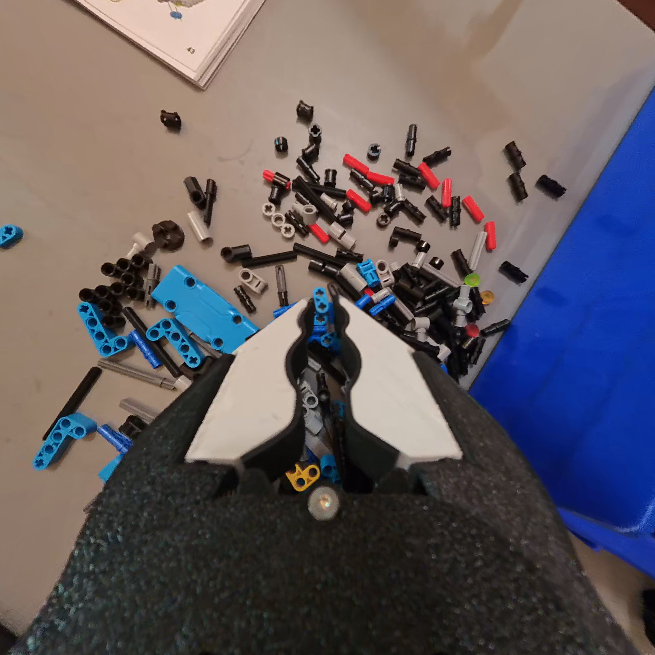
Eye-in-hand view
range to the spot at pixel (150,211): 15.4 cm
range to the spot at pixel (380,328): 10.8 cm
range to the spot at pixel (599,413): 8.4 cm
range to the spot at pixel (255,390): 8.1 cm
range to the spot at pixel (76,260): 15.3 cm
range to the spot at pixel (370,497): 5.2 cm
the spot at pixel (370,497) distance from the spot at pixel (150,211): 17.8 cm
